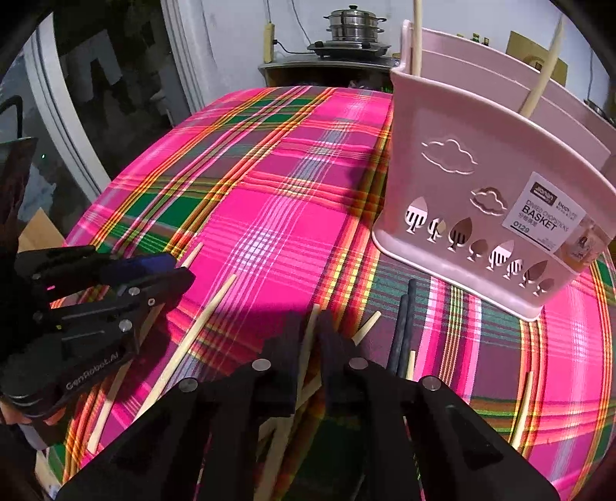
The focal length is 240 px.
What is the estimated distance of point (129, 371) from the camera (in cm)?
11.3

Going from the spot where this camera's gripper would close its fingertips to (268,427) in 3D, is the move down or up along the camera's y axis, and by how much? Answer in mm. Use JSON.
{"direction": "down", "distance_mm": 47}

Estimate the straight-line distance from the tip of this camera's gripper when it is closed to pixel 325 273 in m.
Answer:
0.033

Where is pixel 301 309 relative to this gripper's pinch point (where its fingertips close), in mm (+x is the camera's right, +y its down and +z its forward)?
(-4, -8, 3)

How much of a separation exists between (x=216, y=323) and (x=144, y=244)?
115 millimetres

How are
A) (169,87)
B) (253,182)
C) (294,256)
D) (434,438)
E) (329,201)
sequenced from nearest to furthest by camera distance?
1. (434,438)
2. (294,256)
3. (329,201)
4. (253,182)
5. (169,87)

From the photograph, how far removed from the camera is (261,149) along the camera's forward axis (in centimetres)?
24.4

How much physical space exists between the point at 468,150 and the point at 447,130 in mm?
12

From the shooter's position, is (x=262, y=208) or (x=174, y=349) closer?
(x=174, y=349)

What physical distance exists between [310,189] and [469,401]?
0.190 metres

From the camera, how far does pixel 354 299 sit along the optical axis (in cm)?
13.2

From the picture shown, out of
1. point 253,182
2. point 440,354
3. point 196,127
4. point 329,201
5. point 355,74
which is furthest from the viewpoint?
point 355,74

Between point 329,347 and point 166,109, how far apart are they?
251.9 centimetres

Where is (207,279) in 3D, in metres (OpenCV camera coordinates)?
(-0.067, 0.014, 0.150)

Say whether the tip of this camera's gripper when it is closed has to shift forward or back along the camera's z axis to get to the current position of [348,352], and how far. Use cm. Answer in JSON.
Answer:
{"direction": "back", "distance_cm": 4.3}

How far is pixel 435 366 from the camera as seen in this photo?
0.341 ft

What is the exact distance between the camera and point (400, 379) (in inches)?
2.68

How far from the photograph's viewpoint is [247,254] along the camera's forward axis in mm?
158

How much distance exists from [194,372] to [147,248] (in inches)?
4.77

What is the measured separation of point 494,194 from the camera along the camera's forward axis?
7.9 cm

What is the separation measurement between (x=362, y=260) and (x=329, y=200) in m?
0.061

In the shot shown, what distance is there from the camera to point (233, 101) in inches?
15.60

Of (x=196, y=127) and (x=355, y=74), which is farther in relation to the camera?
(x=355, y=74)

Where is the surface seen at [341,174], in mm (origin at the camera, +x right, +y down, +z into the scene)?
(32, -76, 203)

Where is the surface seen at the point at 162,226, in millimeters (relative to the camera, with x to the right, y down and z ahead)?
(-132, -29, 187)

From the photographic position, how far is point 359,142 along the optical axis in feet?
0.775

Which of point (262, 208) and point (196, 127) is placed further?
point (196, 127)
